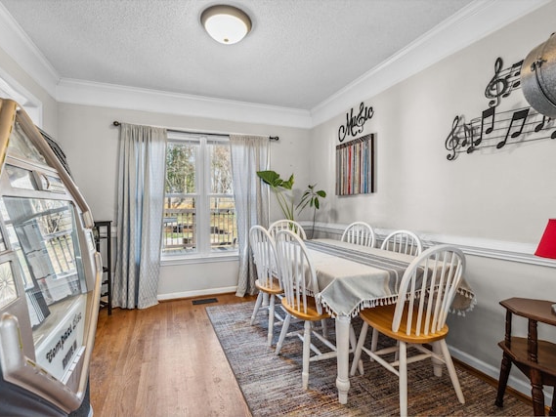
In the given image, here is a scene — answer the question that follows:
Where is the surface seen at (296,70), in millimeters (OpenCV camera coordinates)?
(187, -1438, 2958)

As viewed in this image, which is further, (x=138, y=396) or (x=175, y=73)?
(x=175, y=73)

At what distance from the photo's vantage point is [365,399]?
178 centimetres

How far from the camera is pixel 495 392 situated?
1.86m

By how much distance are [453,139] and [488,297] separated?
46.8 inches

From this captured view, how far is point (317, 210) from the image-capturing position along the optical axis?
4140 mm

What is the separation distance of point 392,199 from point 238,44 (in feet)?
6.65

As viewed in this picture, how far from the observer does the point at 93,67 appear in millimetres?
2797

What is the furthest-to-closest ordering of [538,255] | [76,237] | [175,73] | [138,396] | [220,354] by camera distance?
[175,73] > [220,354] > [138,396] > [538,255] > [76,237]

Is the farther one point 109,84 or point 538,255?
point 109,84

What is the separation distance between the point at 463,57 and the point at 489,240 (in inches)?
54.7

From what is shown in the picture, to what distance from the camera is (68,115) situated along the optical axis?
308 cm

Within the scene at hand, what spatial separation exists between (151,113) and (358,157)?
2551 mm

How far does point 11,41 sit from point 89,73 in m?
0.83

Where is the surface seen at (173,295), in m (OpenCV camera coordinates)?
(-1.35, 1.11, 3.56)

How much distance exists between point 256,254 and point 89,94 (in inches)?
106

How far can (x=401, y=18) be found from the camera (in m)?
2.17

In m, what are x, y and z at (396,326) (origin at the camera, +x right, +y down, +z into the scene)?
(0.67, 0.68, 1.65)

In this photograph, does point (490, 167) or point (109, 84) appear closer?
point (490, 167)

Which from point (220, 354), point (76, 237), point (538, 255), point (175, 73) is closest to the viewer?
point (76, 237)

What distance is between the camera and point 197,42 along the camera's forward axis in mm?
2395

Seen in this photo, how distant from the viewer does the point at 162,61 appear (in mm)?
2697

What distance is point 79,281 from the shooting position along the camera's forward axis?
3.31 ft
